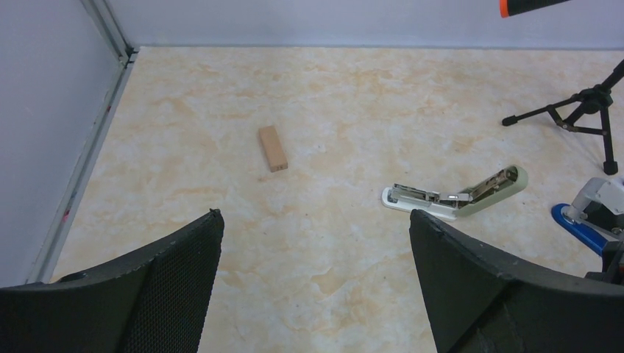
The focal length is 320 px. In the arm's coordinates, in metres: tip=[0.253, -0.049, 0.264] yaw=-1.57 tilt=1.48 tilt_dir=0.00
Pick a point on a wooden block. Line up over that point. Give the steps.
Wooden block: at (276, 157)
Where the gripper would land: (306, 323)
Error right in the picture ≈ -0.048 m
Error up in the picture ≈ 0.218 m
Picture right, in the arm's axes = (cos(yaw), sin(yaw)) = (cos(-1.57), sin(-1.57)) = (0.001, -1.000)
Picture up, in the arm's axes = (-sin(yaw), cos(yaw)) = (1.000, 0.001)
Move = error right × picture right + error up × picture up = -0.048 × (0.001, -1.000) + 0.218 × (1.000, 0.001) = (0.218, 0.048) m
Target = tip + move = (0.253, -0.049) + (0.218, 0.048) = (0.471, -0.001) m
Length of the move = √(0.218² + 0.048²) = 0.223 m
Lined up to begin with (within 0.02 m)? 0.223 ≥ 0.02, so no
